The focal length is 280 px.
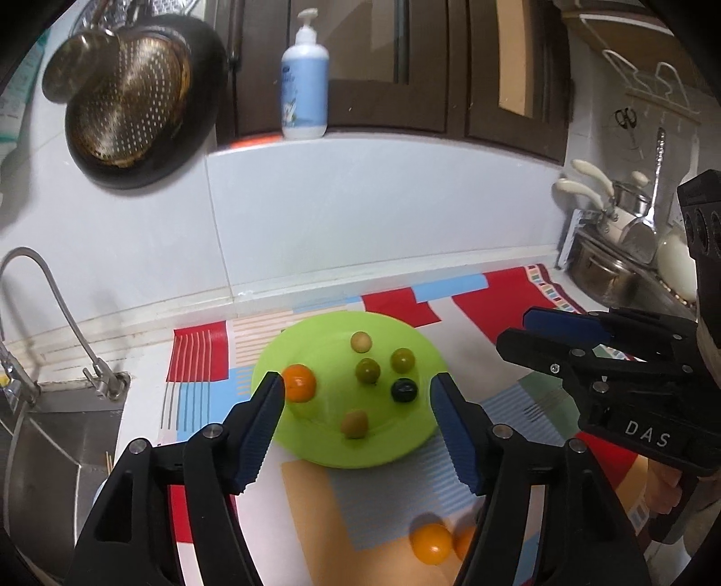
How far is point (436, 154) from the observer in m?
0.343

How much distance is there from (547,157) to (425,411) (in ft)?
2.066

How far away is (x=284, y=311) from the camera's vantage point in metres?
0.387

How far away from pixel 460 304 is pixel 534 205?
0.280 m

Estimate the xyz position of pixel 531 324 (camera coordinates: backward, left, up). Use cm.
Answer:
(-14.7, -10.8, -1.1)

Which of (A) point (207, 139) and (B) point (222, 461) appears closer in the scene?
(B) point (222, 461)

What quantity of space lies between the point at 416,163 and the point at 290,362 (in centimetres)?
31.2

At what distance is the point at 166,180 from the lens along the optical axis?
25.0 centimetres

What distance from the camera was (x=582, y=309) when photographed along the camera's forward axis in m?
0.428

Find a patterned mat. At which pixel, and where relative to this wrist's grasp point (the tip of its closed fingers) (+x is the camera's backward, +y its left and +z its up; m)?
(496, 306), offset (-0.297, -0.236, 0.034)

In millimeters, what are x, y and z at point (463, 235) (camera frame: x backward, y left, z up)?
(-442, -184, 123)

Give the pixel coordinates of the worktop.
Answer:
[252,354]

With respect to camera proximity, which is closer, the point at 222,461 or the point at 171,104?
the point at 222,461

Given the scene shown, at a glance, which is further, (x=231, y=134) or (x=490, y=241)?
(x=490, y=241)

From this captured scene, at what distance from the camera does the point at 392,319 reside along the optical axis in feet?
1.214

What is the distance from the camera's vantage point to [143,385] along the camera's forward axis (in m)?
0.282

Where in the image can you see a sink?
[59, 433]

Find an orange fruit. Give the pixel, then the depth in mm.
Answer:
[300, 383], 269 mm

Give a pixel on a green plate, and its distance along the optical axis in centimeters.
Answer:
(406, 446), 22.7 centimeters

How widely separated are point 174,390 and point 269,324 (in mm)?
160

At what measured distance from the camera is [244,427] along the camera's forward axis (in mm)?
78

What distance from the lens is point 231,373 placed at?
31.3cm
